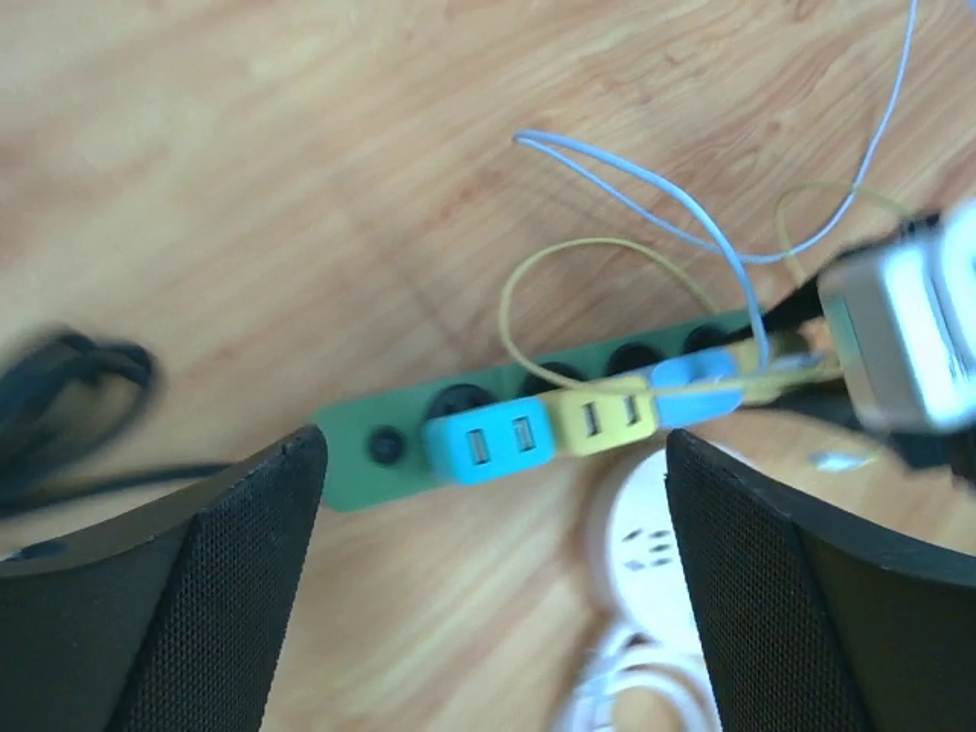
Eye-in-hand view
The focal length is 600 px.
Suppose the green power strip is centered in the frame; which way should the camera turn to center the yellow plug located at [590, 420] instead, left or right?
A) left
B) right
B
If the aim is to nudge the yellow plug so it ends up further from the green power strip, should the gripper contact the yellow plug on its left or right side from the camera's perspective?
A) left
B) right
A
